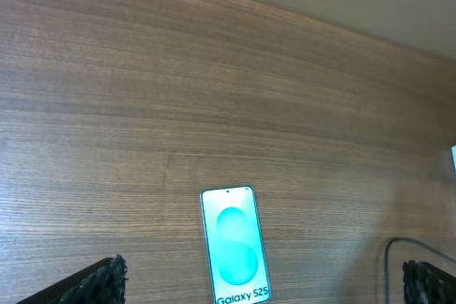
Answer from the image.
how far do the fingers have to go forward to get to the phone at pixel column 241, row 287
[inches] 7.6 inches.
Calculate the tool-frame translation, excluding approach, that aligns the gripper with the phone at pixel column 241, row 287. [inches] Left 1.3 inches; down 8.5 inches.
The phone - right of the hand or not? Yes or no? no
